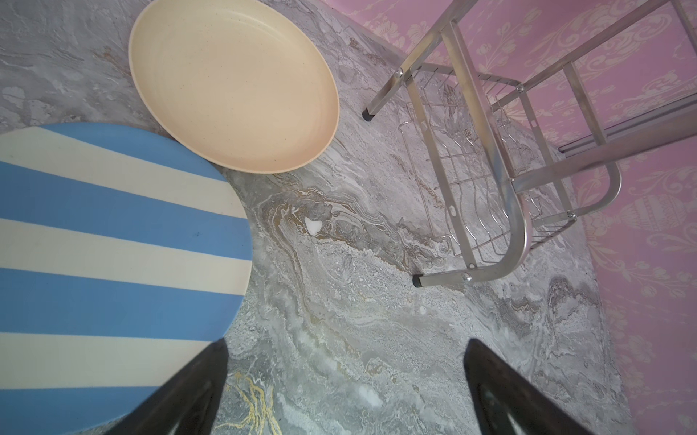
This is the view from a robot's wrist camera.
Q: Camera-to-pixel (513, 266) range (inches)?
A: around 8.5 inches
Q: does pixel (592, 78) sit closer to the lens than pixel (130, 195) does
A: no
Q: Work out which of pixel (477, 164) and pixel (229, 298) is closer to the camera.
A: pixel (229, 298)
